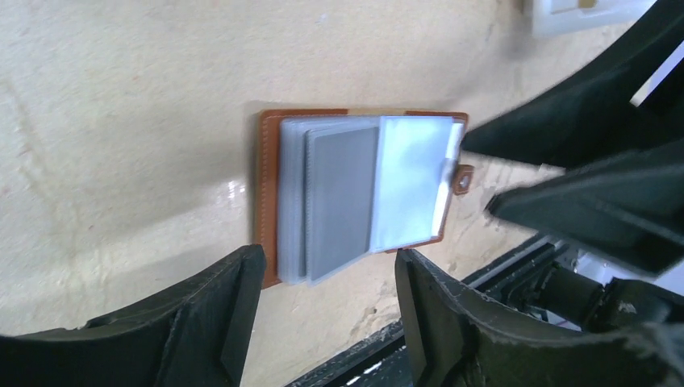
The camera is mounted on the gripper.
I'd like the distance from the camera to the grey credit card located at (344, 194).

20.5cm

What's the 3D distance the holder located at (264, 194) to the grey credit card located at (344, 194)?

4.7cm

depth from camera for the holder located at (264, 194)

18.4cm

Tell me how far into the scene the spot at pixel (559, 357) sits, measured from the camera.

4.3cm

Along the viewing direction, how far away is the spot at pixel (661, 123)?

16.8cm

Measure the straight-line distance from the spot at pixel (559, 357) to the spot at pixel (506, 103).

30.3cm

Which object, the spot at pixel (451, 324) or the spot at pixel (506, 103), has more distance to the camera?

the spot at pixel (506, 103)

Would you say the spot at pixel (233, 289) or the spot at pixel (627, 285) is farther from the camera?

the spot at pixel (627, 285)

